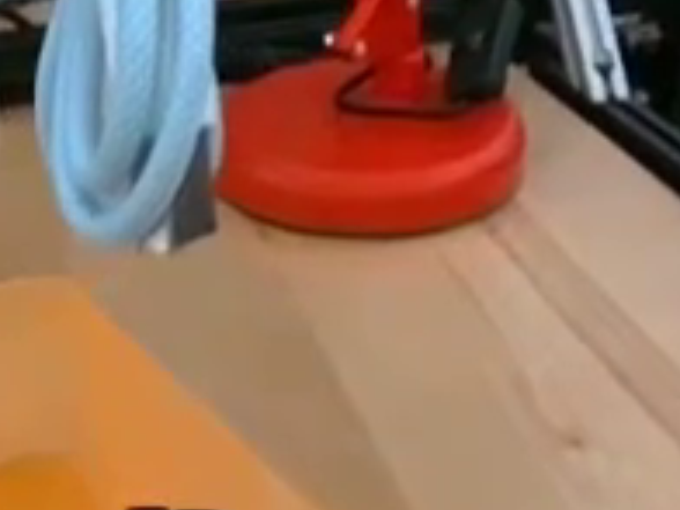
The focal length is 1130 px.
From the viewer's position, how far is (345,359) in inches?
17.54

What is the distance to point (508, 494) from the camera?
385mm

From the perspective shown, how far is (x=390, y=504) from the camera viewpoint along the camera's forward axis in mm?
377

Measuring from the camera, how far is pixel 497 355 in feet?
1.487

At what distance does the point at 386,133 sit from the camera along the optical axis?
1.808 feet

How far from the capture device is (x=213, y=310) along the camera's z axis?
471mm

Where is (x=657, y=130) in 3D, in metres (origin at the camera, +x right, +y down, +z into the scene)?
(0.151, -0.060, 0.624)

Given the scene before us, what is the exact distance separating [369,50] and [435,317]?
5.80 inches

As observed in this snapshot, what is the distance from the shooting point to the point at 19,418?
0.365 meters

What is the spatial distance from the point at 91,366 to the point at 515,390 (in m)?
0.161

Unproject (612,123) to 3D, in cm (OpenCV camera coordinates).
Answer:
(13.2, -6.5, 63.6)

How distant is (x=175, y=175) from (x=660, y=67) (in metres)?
0.714

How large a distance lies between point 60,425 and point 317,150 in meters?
0.210

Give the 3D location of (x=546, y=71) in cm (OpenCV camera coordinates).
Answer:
(10.8, -10.0, 68.9)

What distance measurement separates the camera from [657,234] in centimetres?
53.8

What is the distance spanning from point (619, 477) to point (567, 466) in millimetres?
16

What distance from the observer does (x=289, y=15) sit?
71.6 cm

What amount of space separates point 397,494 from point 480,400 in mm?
62
